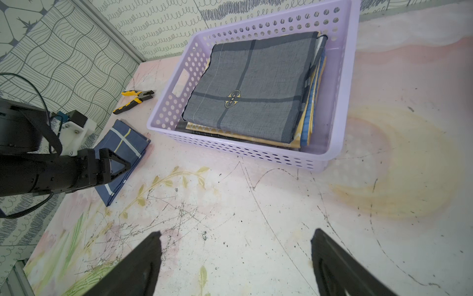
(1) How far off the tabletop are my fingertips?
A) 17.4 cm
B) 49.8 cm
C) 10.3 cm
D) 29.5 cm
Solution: A
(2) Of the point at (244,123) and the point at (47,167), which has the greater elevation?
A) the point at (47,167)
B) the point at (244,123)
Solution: A
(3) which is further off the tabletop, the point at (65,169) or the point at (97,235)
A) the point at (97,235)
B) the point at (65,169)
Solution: B
